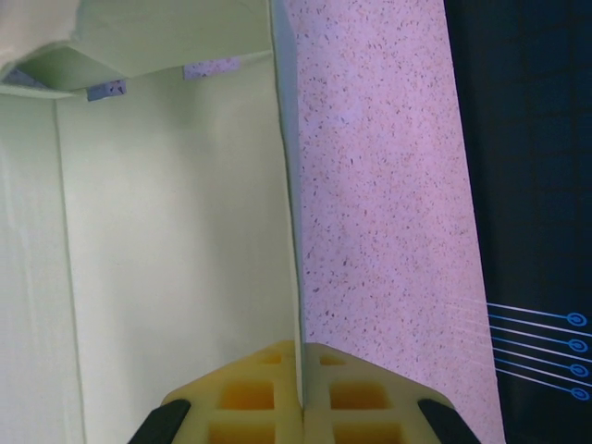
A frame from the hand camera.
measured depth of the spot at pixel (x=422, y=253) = 33cm.
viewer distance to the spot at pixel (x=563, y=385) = 45cm.
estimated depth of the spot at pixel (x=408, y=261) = 31cm.
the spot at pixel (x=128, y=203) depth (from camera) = 15cm.
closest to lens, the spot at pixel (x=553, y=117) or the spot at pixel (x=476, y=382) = The spot at pixel (x=553, y=117).
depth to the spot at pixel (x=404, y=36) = 29cm.
